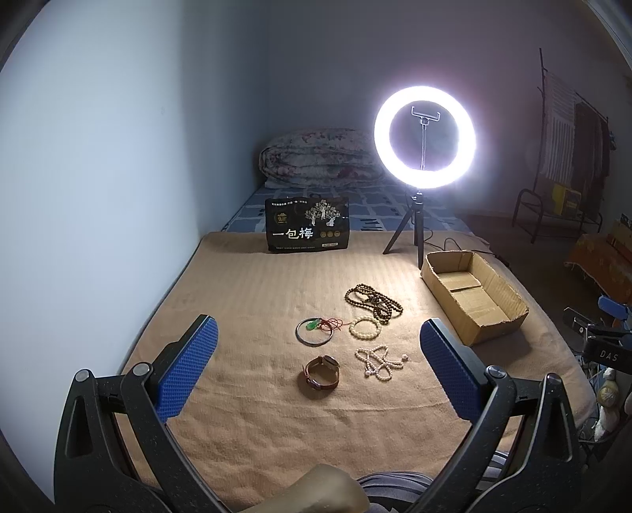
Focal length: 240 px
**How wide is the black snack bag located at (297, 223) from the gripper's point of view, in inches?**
about 5.9 in

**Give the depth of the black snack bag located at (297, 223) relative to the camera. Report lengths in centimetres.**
about 67.0 cm

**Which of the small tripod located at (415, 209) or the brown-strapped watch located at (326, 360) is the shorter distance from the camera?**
the brown-strapped watch

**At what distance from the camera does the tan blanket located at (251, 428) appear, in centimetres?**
about 26.9 cm

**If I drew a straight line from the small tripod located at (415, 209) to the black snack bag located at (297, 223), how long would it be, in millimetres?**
about 326 mm

